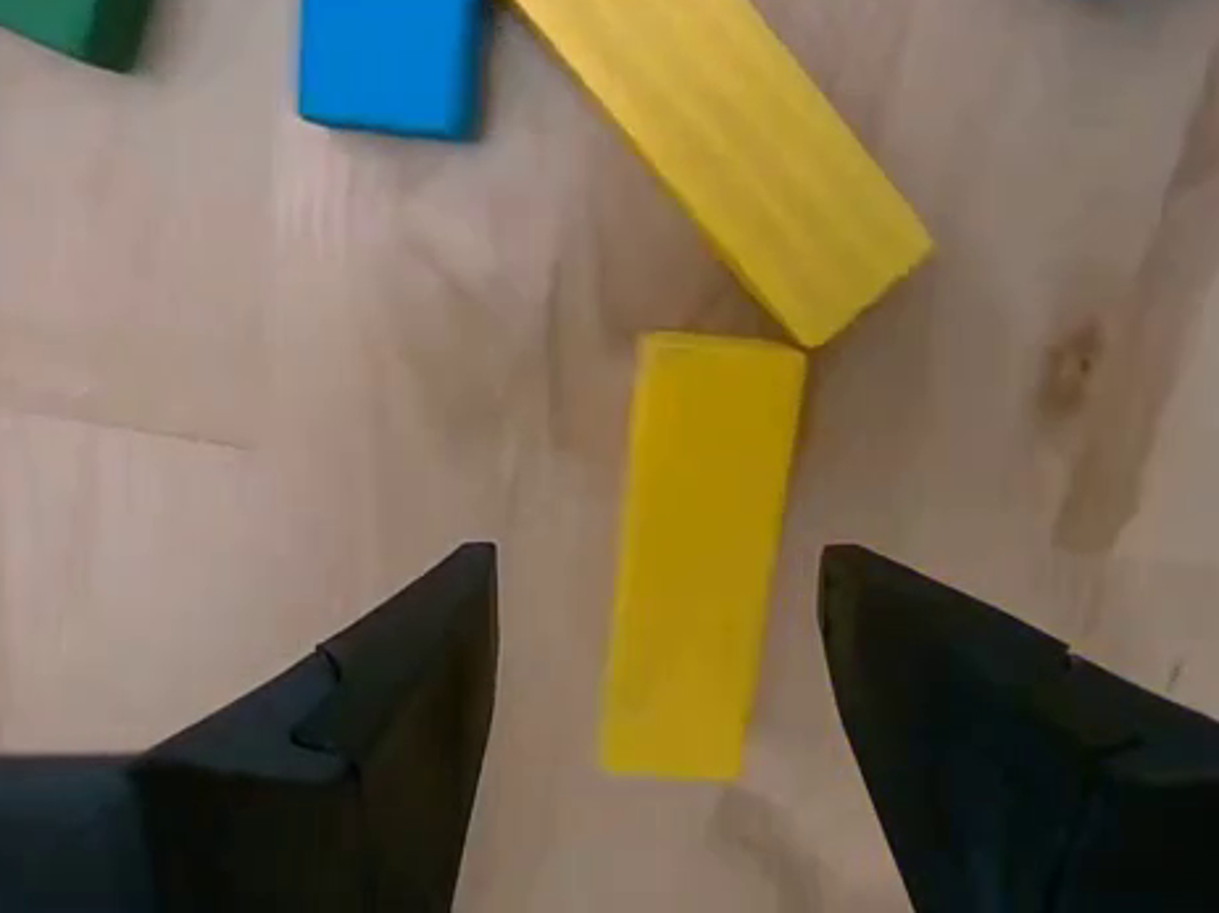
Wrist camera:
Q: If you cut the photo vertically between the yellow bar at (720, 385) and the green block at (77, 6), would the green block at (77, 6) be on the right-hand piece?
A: no
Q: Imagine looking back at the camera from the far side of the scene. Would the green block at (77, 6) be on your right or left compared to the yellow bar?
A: right
